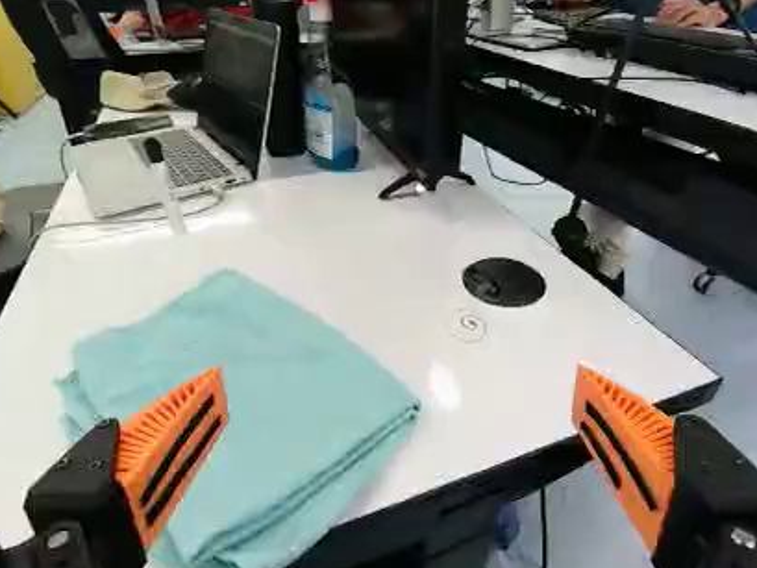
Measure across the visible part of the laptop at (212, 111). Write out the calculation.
Real size ≈ 33.3 cm
Edges: (101, 215), (277, 53)
Size in the image = √((277 - 101)² + (215 - 53)²) = 239 px
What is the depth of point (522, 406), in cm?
35.4
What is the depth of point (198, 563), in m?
0.255
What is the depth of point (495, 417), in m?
0.346
